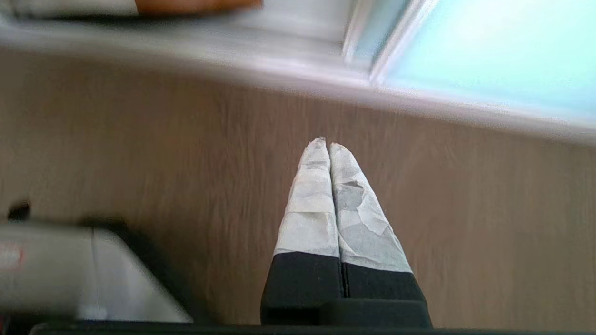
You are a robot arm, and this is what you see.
Could you tell me how far apart the spot at pixel <341, 120> and the spot at pixel <462, 132> really are (millimetres)?
=> 266
How much distance separates the camera from the spot at pixel <207, 288> (millimetres)?
=> 591
The spot at pixel <426, 243> — depth (millimetres)?
=> 627
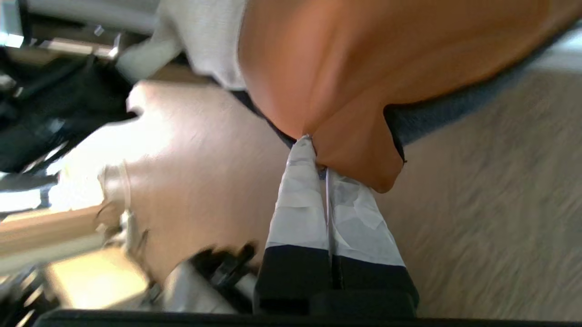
Could you tell me how far apart the spot at pixel <114, 242> and the spot at pixel <248, 162> really are (millimetres)?
=> 1056
How much distance separates the camera from the spot at pixel <179, 98> (millimetres)?
=> 844
The spot at pixel <114, 242> — depth (millimetres)?
=> 1341
